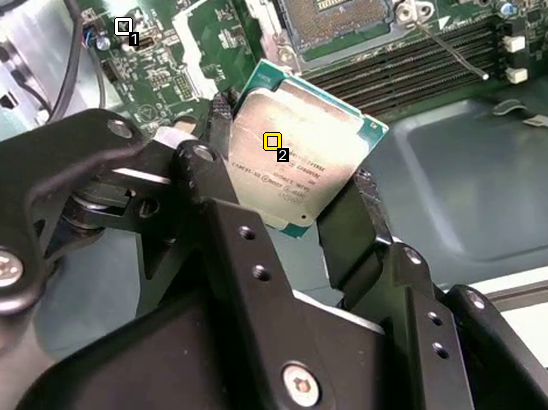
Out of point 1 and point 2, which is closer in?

point 2

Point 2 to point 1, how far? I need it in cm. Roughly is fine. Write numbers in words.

seventeen centimetres

